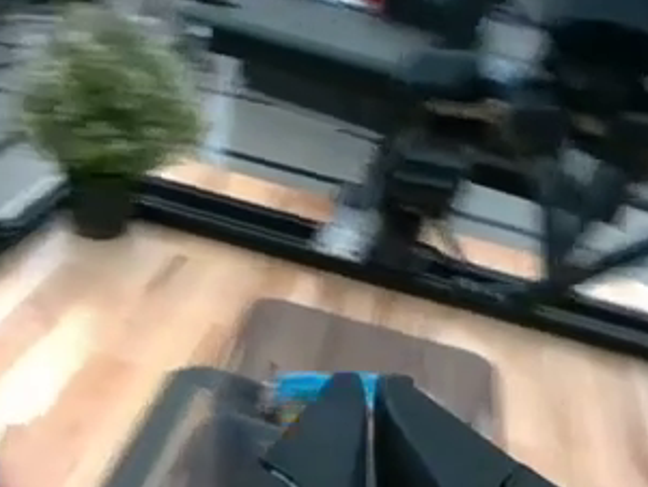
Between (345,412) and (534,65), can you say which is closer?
(345,412)

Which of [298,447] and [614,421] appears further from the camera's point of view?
[614,421]

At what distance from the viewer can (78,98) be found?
61.0 centimetres

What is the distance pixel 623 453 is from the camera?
602 mm

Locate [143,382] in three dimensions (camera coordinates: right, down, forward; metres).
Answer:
(-0.145, 0.111, 0.549)

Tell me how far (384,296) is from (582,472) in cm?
26.2

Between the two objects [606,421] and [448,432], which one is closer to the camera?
[448,432]

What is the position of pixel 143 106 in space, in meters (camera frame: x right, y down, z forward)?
(-0.162, -0.121, 0.626)

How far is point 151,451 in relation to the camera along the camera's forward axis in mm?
488

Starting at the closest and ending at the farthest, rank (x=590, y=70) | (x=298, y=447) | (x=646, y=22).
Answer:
(x=298, y=447) → (x=646, y=22) → (x=590, y=70)

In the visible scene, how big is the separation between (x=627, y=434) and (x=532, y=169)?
39.9 centimetres

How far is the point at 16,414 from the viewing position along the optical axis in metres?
0.49

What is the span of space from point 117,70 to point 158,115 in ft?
0.17

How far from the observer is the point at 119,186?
0.69 metres

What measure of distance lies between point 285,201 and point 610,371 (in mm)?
415

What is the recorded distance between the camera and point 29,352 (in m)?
0.55

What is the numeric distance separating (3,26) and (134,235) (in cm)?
341.7

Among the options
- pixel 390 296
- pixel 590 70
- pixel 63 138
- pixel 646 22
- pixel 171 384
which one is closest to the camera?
pixel 646 22

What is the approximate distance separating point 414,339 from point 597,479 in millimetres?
205

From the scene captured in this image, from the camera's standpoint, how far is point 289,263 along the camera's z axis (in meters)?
0.76

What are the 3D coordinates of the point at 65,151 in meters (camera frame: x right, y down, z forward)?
(-0.233, -0.082, 0.626)

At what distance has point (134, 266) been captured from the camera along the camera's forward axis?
69.0cm

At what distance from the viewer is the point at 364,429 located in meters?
0.08
